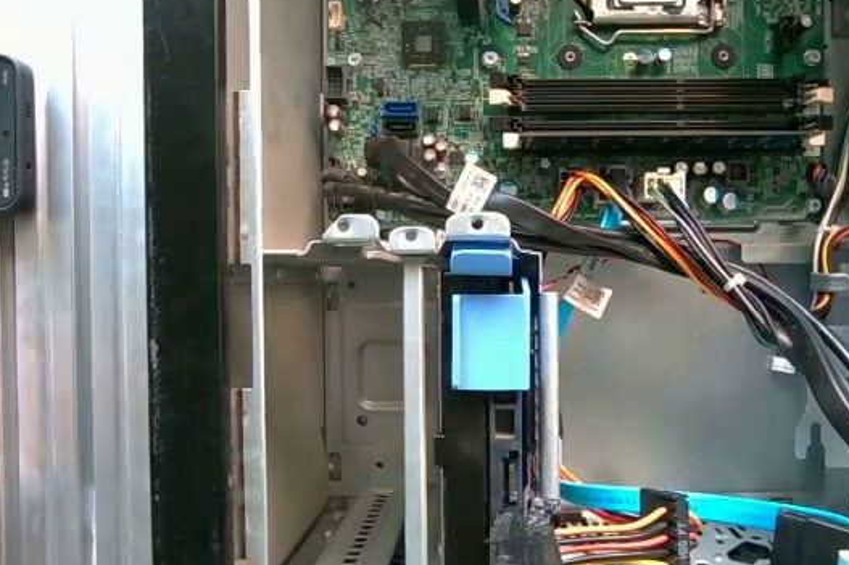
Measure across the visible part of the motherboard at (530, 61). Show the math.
Actual size ~ 24.2 cm
Edge pixels: (329, 61), (825, 61)
Size in the image = 825 - 329 = 496 px
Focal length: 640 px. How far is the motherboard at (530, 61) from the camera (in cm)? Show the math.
Distance from the camera = focal length * actual size / size in the image = 640 * 24.2 / 496 = 31.2 cm
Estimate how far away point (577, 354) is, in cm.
33.2
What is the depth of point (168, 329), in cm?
15.5
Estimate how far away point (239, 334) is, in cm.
16.0
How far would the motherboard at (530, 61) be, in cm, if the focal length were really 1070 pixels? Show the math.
Distance from the camera = focal length * actual size / size in the image = 1070 * 24.2 / 496 = 52.2 cm
